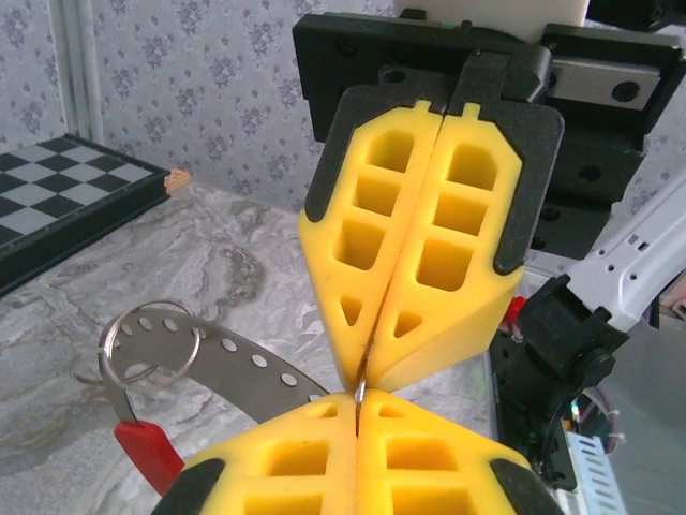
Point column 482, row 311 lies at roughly 8.7 centimetres from the camera.
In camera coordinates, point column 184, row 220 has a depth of 59.5 centimetres.
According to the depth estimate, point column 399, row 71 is 11.0 centimetres from the camera.
